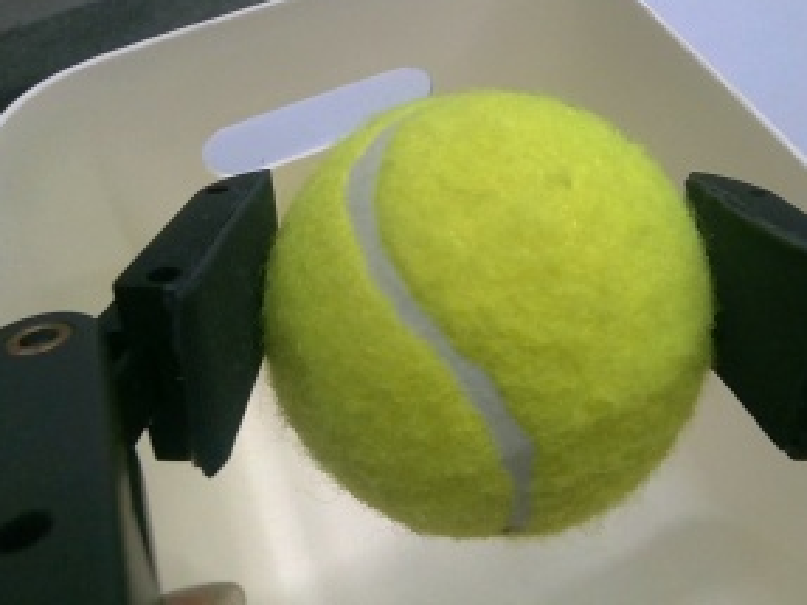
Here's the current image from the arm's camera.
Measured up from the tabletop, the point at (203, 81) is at 12.3 centimeters.
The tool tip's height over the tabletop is 16.1 centimeters.
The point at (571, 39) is 11.8 centimeters above the tabletop.
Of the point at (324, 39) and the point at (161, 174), the point at (161, 174) is lower.
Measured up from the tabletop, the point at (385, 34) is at 11.9 centimeters.
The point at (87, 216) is 10.2 centimeters above the tabletop.
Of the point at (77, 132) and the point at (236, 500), the point at (236, 500) is lower.
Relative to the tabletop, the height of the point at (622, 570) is 0.0 centimeters.
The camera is 25.3 centimeters above the tabletop.
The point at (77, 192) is 10.9 centimeters above the tabletop.
